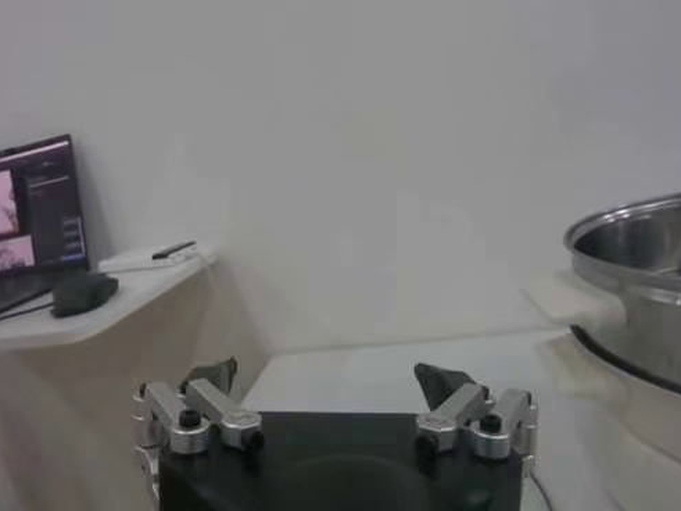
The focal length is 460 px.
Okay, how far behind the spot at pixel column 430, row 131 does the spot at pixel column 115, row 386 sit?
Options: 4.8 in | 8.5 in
8.5 in
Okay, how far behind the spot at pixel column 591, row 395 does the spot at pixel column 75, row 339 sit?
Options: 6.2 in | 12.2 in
6.2 in
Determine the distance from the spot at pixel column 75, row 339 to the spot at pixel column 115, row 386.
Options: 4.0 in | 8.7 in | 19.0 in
19.0 in
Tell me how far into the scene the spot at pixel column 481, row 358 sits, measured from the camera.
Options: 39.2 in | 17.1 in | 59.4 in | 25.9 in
25.9 in
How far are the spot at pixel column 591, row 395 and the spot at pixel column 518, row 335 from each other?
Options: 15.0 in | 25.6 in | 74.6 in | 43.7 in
15.0 in
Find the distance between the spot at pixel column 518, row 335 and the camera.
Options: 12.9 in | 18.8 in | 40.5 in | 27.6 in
27.6 in
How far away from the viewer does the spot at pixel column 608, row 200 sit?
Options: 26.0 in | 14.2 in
26.0 in
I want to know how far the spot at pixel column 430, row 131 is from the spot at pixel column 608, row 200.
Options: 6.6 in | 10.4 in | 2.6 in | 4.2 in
10.4 in
